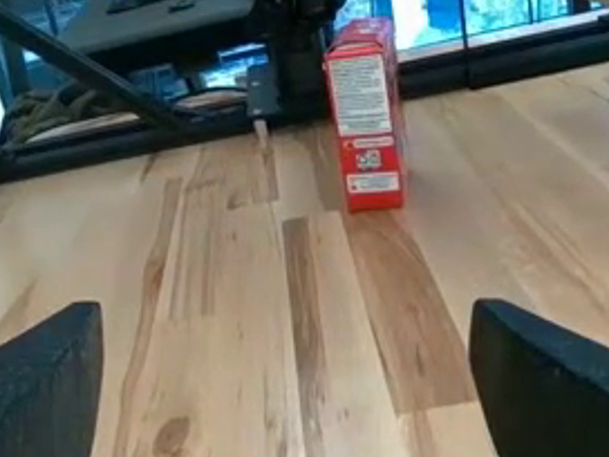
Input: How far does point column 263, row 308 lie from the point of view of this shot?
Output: The camera is 0.457 m from point column 263, row 308.
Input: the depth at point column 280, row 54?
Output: Approximately 0.729 m.
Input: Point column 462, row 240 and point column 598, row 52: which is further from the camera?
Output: Point column 598, row 52 is the more distant one.
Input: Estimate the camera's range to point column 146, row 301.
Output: The camera is 0.487 m from point column 146, row 301.
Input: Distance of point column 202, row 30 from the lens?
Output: Roughly 1.071 m from the viewpoint.
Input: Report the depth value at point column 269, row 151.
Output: Its depth is about 0.698 m.
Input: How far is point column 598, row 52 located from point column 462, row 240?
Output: Straight line: 0.375 m.
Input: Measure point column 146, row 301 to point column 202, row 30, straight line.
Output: It comes to 0.681 m.
